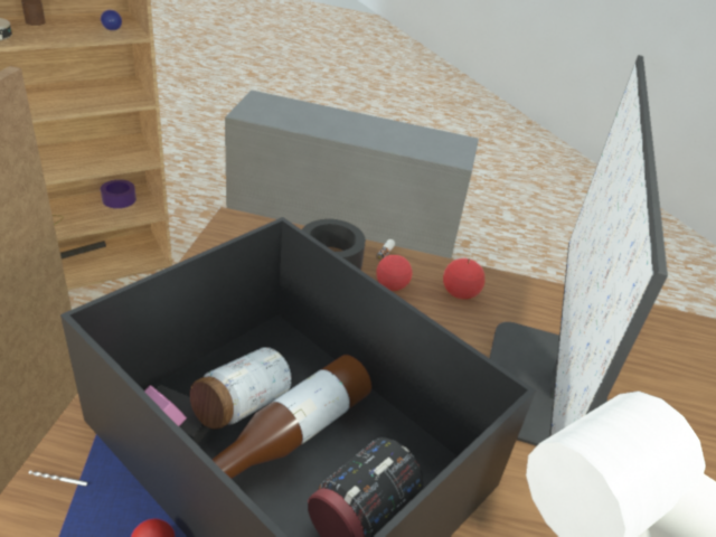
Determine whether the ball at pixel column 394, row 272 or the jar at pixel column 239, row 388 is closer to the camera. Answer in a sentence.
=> Comparing the ball at pixel column 394, row 272 and the jar at pixel column 239, row 388, the smaller distance from the camera belongs to the jar.
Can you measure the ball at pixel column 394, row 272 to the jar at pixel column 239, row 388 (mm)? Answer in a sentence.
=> Between the ball at pixel column 394, row 272 and the jar at pixel column 239, row 388, the distance is 343 millimeters.
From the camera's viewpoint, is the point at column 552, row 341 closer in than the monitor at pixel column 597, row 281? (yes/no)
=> no
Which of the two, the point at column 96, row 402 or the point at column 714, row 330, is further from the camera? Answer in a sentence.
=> Of the point at column 96, row 402 and the point at column 714, row 330, the one sitting further away is the point at column 714, row 330.
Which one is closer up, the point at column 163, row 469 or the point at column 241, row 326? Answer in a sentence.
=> Between the point at column 241, row 326 and the point at column 163, row 469, the nearer to the camera turns out to be the point at column 163, row 469.
